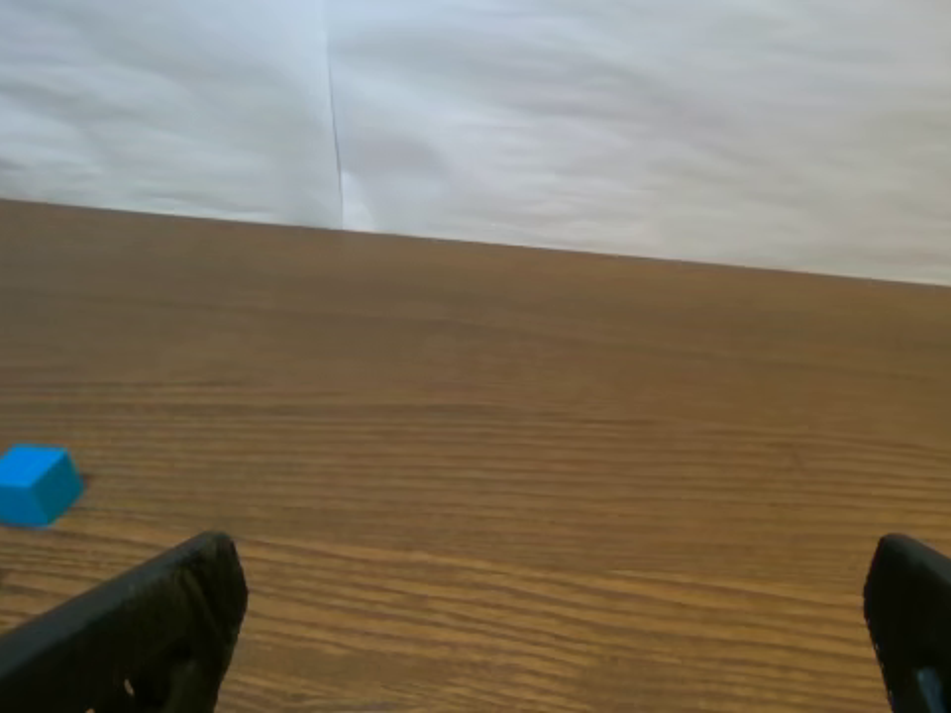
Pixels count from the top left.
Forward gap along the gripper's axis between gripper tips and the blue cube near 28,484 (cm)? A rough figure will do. It's 16 centimeters.
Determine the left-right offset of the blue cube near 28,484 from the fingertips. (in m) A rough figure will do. Something like 0.24 meters to the left.
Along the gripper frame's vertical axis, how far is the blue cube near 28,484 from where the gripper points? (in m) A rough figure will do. Shift 0.12 meters down.
